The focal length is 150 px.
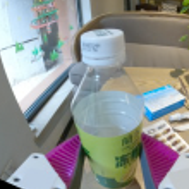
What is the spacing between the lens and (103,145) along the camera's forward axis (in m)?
0.11

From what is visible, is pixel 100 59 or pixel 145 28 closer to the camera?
pixel 100 59

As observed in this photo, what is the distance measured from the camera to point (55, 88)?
124.2cm

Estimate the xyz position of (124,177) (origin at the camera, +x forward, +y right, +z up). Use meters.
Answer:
(0.158, 0.033, -0.102)

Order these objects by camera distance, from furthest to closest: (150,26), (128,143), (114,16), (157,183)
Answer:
(114,16)
(150,26)
(128,143)
(157,183)

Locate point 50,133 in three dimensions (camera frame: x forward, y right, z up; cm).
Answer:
(99.0, -30.7, -27.2)

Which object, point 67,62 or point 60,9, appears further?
point 67,62

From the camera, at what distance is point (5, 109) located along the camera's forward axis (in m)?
0.60

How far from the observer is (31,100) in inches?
40.51

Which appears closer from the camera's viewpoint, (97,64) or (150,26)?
(97,64)

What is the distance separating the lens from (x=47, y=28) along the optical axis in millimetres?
1078

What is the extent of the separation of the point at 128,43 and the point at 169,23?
1.441 feet

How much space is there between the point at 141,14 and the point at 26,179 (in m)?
1.48

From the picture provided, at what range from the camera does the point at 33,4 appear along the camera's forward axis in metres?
0.86

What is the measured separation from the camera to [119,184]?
169 millimetres

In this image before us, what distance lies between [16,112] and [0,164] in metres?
0.29

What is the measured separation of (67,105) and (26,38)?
59.9cm

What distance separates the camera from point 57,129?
1.07 m

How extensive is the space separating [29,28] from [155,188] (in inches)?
42.48

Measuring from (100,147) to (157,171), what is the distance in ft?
0.15

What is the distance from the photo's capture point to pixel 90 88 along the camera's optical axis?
3.93 inches

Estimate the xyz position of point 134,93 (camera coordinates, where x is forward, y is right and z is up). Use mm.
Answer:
(101, 27, 0)

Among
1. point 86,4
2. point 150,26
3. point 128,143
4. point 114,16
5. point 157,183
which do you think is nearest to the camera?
point 157,183
